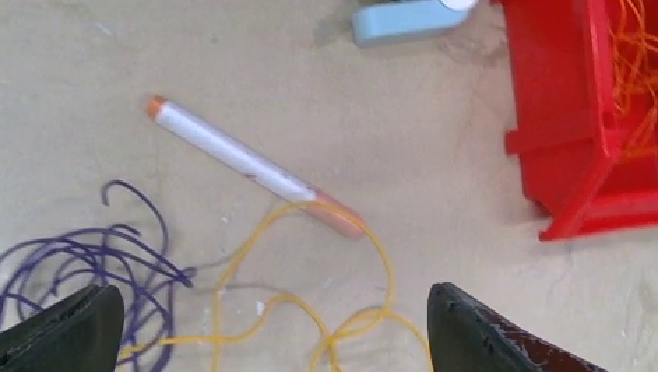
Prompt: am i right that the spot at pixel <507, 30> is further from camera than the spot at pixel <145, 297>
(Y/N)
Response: Y

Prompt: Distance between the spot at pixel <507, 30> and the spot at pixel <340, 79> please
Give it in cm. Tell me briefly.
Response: About 10.9 cm, straight-line.

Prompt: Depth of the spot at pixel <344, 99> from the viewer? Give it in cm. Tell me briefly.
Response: The depth is 32.4 cm.

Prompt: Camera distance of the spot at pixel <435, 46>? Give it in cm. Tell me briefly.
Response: The camera is 34.4 cm from the spot at pixel <435, 46>.

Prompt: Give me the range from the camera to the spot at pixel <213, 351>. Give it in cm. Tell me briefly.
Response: It's about 29.0 cm away.

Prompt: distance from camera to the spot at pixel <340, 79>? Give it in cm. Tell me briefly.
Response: It's about 32.4 cm away.

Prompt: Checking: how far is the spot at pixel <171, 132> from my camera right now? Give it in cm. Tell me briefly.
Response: It's roughly 29.3 cm from the lens.

